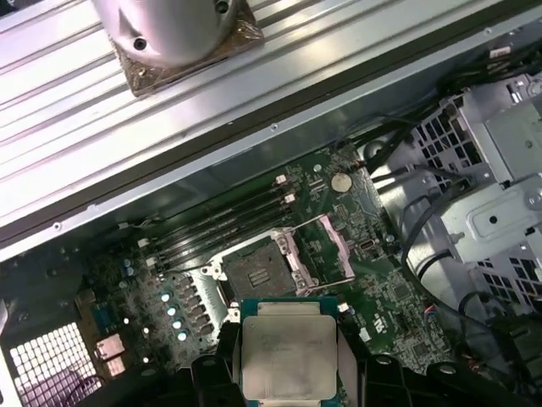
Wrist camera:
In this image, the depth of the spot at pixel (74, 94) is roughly 37.8 cm.
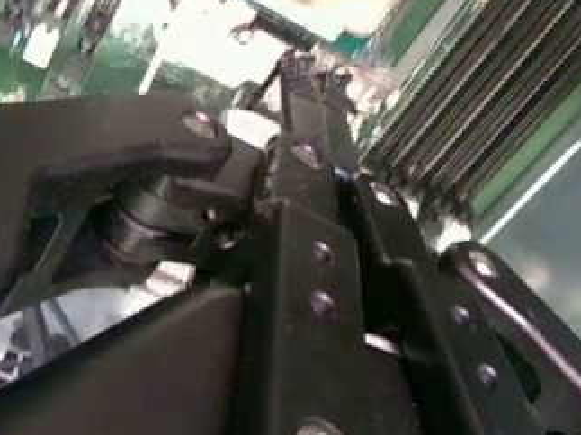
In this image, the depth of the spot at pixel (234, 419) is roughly 6.9 cm.
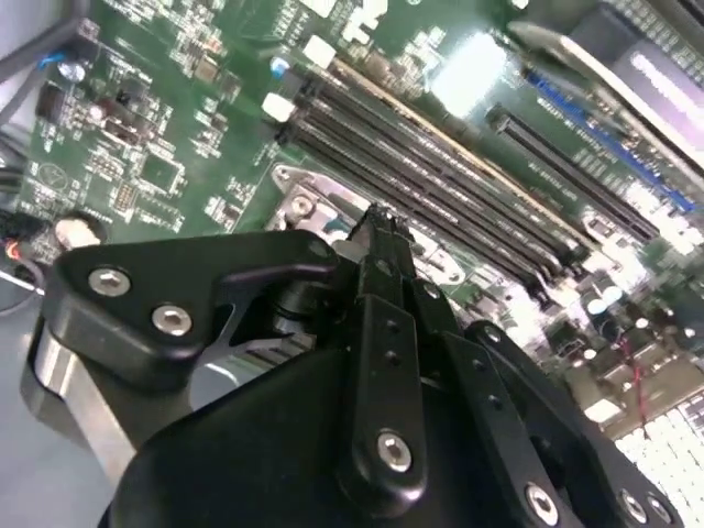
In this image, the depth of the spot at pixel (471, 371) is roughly 9.0 cm.
